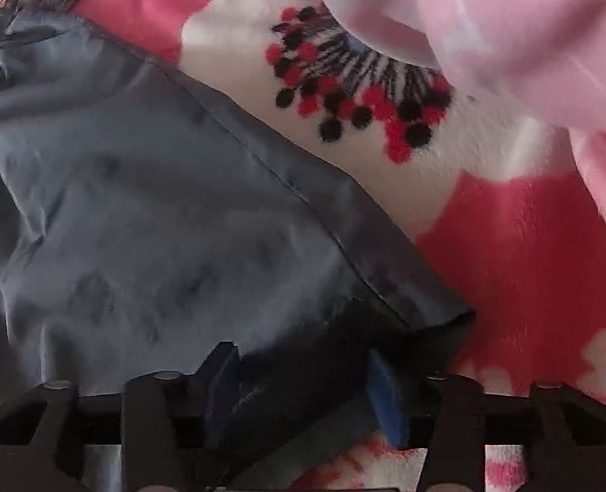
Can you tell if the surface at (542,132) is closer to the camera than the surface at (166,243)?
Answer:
Yes
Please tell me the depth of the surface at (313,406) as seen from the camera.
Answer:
155mm
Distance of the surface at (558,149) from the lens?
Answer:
148mm
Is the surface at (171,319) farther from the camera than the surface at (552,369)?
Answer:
Yes
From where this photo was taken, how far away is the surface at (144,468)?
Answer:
63mm
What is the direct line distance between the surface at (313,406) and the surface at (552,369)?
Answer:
77mm
